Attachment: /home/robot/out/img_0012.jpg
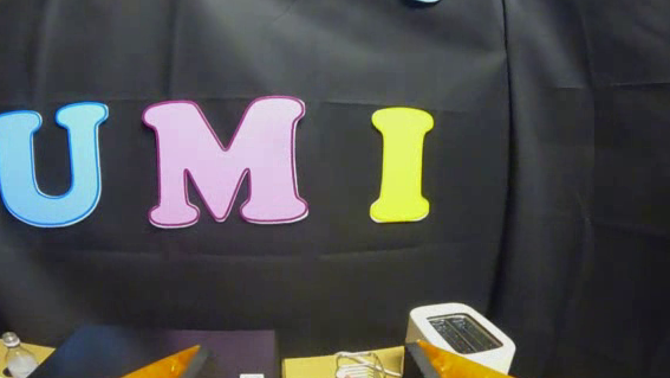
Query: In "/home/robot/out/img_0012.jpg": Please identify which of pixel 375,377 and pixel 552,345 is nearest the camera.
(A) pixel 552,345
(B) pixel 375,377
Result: B
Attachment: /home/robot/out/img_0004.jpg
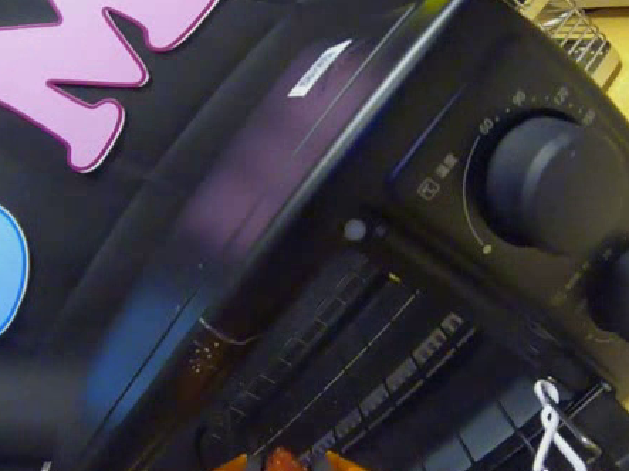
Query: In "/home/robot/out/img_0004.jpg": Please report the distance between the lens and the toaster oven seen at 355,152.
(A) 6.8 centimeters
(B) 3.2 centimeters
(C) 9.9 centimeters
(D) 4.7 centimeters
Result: C
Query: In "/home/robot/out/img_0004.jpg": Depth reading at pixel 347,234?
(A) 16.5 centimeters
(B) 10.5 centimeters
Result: B
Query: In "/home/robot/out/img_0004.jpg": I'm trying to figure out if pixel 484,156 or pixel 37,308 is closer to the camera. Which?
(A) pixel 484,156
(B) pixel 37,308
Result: A
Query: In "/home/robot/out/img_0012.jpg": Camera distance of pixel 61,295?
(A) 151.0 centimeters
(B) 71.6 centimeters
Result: B
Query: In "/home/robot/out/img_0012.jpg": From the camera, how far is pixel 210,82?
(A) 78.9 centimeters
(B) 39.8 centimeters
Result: A
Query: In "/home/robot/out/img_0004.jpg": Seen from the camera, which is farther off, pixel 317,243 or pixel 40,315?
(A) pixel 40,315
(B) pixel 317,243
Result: A
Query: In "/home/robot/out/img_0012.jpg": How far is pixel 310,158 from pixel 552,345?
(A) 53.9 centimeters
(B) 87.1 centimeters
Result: B
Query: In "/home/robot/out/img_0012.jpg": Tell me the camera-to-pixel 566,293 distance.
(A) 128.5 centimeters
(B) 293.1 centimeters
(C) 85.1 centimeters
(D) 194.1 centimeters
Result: C
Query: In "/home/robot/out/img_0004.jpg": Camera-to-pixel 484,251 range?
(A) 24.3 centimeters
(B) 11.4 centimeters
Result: B
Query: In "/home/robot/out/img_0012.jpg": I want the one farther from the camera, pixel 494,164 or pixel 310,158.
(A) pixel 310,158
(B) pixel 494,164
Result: B
